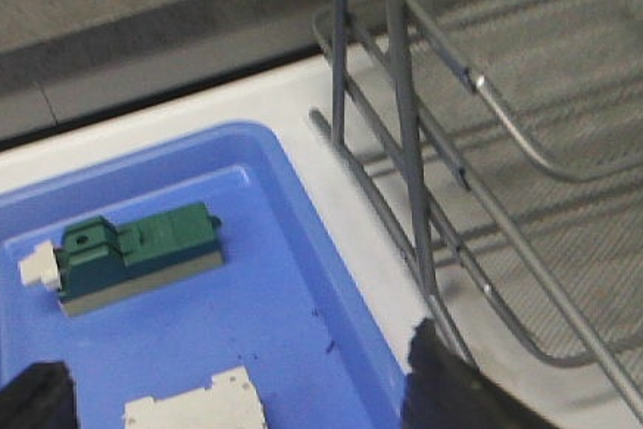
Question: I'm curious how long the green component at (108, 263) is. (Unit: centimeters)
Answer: 11.5 cm

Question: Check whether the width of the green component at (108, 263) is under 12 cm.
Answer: Yes

